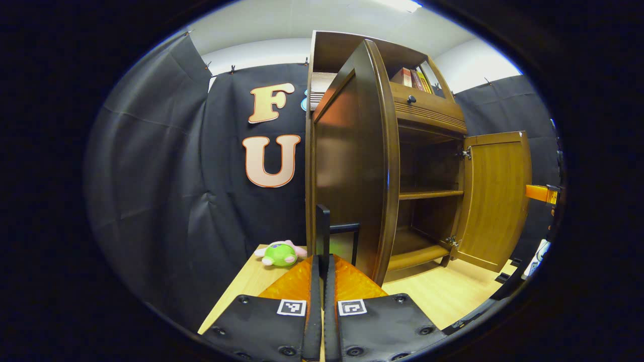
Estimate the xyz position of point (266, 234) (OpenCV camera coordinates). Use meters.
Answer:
(-0.343, 0.365, 0.922)

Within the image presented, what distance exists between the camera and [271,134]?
83.7 cm

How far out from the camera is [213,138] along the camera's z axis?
2.495ft

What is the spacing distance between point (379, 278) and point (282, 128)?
895 mm

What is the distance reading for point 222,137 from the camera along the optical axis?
31.74 inches

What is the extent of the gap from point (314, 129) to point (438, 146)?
567 mm

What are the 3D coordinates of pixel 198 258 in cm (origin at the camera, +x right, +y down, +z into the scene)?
(-64.2, 44.4, 56.4)

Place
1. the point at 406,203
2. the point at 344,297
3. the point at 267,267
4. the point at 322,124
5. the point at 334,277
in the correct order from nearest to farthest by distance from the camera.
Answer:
the point at 344,297, the point at 334,277, the point at 322,124, the point at 267,267, the point at 406,203

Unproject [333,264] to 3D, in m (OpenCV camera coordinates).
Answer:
(0.009, 0.072, 0.112)

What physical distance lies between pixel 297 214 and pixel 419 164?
74.2cm

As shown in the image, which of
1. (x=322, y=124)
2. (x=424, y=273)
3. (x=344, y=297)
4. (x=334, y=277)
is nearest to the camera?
(x=344, y=297)

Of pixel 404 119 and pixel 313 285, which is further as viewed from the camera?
pixel 404 119

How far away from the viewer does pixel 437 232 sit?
568mm

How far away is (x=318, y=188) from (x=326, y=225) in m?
0.222

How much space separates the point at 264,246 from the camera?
83.1 centimetres

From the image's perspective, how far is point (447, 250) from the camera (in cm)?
46.9

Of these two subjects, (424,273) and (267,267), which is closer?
(424,273)

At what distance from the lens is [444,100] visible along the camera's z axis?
1.236ft

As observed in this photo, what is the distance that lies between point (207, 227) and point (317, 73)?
0.933 metres

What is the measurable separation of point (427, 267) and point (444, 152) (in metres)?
0.567

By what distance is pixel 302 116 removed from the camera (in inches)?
33.43

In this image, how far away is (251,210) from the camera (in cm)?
89.0

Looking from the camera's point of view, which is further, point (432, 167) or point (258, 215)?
point (258, 215)
